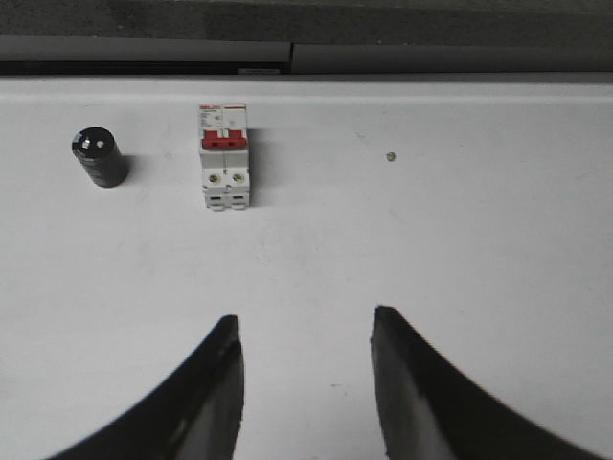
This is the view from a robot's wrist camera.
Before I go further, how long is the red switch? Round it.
3 in
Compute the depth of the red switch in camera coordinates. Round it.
14 in
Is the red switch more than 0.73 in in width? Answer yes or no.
yes
